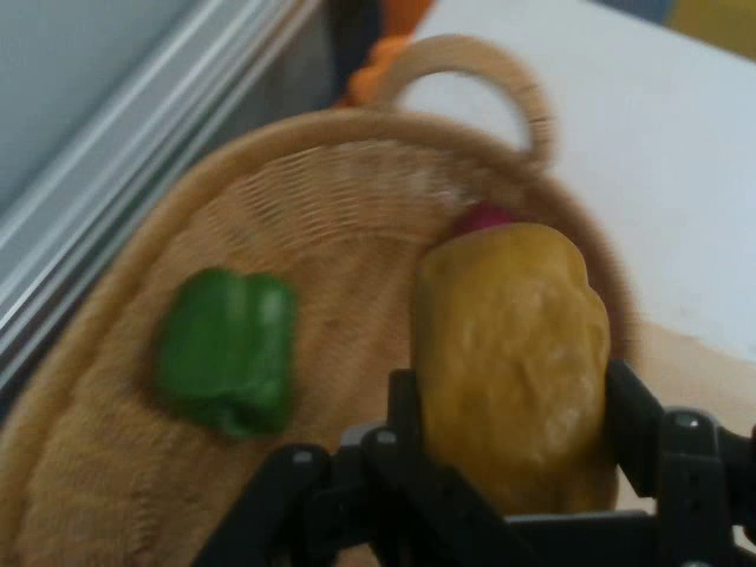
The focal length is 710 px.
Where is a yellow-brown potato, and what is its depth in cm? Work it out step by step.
Location: (510, 349)
Edge pixels: (418, 374), (605, 364)
Span in the image = √((605 − 418)² + (374 − 364)²) = 187 px
Actual span ≈ 4.4 cm
Distance = focal length × actual span / span in the image = 710 × 4.4 / 187 = 16.7 cm
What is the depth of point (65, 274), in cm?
52.4
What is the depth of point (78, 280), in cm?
54.3
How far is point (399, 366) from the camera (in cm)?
41.2
